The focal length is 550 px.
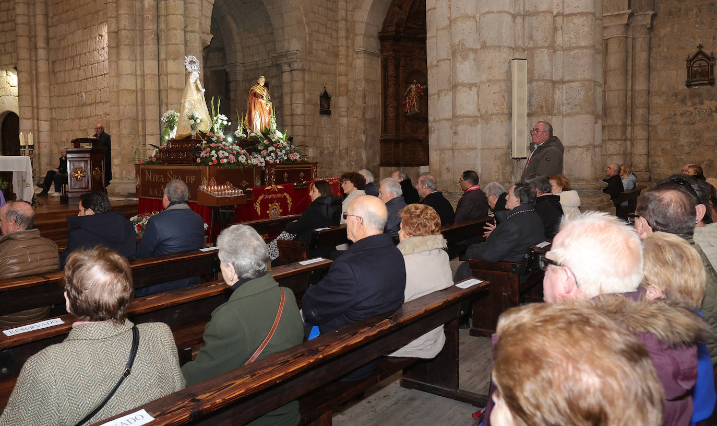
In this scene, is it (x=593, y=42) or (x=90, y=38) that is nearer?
(x=593, y=42)

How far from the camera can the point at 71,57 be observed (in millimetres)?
12703

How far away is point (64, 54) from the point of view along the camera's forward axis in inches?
509

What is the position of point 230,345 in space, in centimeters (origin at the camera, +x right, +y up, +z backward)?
(-49, -51, -210)

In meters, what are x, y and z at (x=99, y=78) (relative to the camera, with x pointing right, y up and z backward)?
(-5.64, 2.94, -11.89)

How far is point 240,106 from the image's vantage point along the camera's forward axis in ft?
48.7

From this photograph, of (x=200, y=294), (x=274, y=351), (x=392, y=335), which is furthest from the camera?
(x=200, y=294)

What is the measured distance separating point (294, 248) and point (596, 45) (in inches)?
174

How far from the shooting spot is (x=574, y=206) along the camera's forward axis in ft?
17.3

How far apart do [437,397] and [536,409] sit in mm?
2578

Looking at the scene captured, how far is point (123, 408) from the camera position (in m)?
1.71

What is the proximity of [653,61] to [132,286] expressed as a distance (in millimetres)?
13139

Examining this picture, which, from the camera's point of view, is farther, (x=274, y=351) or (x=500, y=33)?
(x=500, y=33)

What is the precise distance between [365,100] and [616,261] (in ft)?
41.7

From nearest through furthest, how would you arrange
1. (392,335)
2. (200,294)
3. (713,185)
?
(392,335), (200,294), (713,185)

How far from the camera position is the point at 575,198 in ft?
17.4

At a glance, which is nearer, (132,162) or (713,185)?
(713,185)

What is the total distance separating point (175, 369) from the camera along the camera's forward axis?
1.89m

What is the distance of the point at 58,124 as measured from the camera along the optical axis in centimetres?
1325

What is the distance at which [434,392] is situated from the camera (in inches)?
133

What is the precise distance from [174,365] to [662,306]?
152cm

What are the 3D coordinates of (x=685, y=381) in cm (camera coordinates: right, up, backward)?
(81, -42, -134)

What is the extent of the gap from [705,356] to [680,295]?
0.93ft
